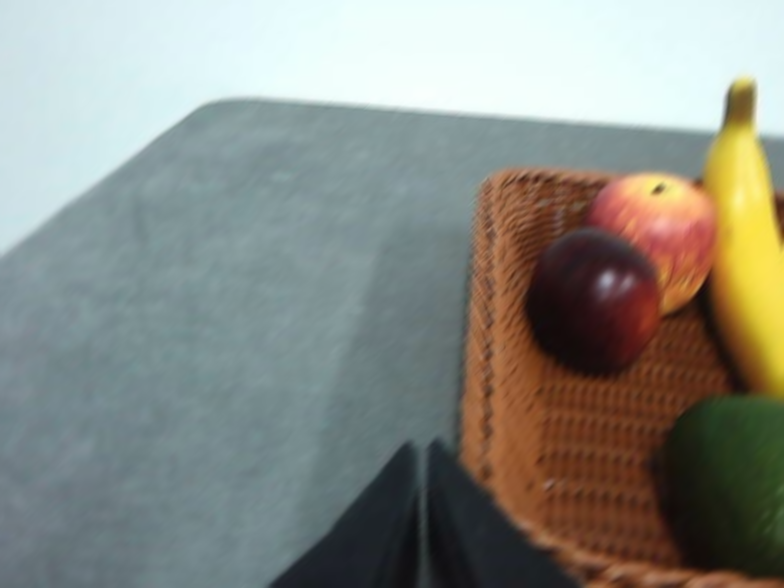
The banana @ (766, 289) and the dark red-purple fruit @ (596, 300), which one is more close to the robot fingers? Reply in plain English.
Checking the banana @ (766, 289) against the dark red-purple fruit @ (596, 300), the one nearer my gripper is the dark red-purple fruit.
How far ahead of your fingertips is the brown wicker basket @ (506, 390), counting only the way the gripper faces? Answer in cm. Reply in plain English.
In the gripper's forward direction, the gap from the tips to the brown wicker basket @ (506, 390) measures 10.5 cm.
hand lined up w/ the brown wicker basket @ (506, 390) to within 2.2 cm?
No
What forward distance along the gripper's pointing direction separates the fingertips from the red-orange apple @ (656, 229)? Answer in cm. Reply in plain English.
Along the tool axis, the red-orange apple @ (656, 229) sits beyond the tool tip by 21.4 cm.
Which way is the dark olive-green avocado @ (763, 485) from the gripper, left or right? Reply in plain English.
The dark olive-green avocado @ (763, 485) lies to the gripper's right.
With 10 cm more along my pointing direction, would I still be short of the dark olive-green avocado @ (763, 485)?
No
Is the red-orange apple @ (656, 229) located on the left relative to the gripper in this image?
No
